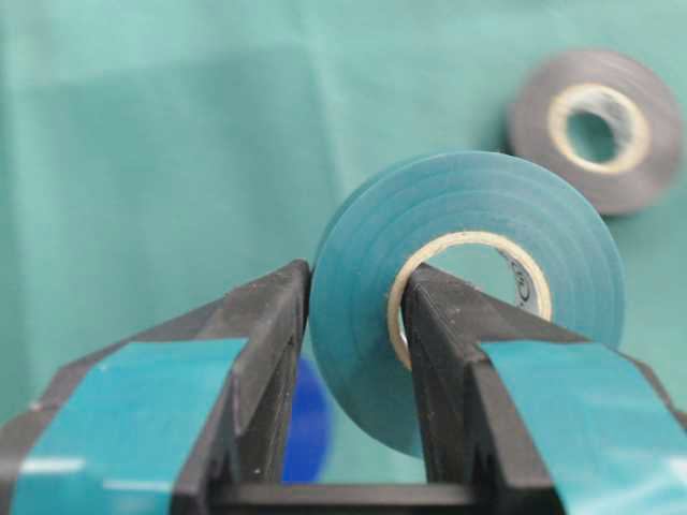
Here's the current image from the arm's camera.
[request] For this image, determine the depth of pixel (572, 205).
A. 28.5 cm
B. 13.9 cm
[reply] B
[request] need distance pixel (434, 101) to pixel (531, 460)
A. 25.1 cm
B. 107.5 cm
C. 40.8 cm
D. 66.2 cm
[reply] A
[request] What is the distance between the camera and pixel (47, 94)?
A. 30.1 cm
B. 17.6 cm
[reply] A
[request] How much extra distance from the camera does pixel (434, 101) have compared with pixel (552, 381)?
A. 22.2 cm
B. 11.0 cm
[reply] A
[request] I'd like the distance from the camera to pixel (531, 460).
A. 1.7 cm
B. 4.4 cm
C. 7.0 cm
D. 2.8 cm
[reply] C
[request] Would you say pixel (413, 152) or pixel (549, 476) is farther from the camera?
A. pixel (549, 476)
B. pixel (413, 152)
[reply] B
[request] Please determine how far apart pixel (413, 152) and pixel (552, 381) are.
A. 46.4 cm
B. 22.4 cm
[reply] B
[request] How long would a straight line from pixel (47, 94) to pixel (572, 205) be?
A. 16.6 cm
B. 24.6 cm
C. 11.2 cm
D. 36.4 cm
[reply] B
